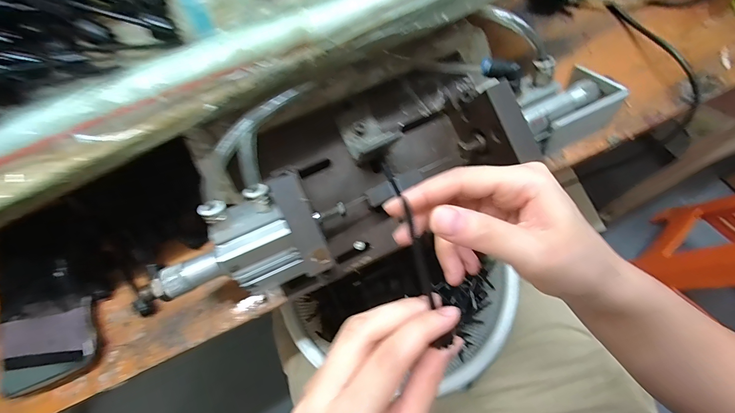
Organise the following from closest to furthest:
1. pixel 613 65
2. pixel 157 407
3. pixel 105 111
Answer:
1. pixel 105 111
2. pixel 613 65
3. pixel 157 407

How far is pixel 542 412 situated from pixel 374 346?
0.33m

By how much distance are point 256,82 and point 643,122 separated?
1.360 feet

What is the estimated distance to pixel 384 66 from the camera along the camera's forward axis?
0.32 m

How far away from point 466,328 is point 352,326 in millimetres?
350

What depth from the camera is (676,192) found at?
1.06 metres

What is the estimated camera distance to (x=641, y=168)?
119.2 cm

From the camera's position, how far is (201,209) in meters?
0.21

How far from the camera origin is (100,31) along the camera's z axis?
21.0 centimetres

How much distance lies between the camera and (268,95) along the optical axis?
21.7cm

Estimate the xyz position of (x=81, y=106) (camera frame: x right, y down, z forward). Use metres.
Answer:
(-0.169, -0.059, 0.187)

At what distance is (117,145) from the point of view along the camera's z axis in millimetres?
197

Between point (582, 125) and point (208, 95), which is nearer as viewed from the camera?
point (208, 95)

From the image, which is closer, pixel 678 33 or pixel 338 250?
pixel 338 250

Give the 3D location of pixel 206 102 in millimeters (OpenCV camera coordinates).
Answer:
(-102, -66, 201)

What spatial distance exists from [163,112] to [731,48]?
2.023ft

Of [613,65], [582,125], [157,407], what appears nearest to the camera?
[582,125]

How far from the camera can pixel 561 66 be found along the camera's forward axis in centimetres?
39.5

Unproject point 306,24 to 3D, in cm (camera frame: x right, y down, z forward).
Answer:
(-3.9, -11.7, 20.3)

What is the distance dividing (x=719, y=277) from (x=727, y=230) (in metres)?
0.35

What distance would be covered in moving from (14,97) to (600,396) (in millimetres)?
578

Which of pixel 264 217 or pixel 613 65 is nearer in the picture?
pixel 264 217

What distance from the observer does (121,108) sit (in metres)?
0.19
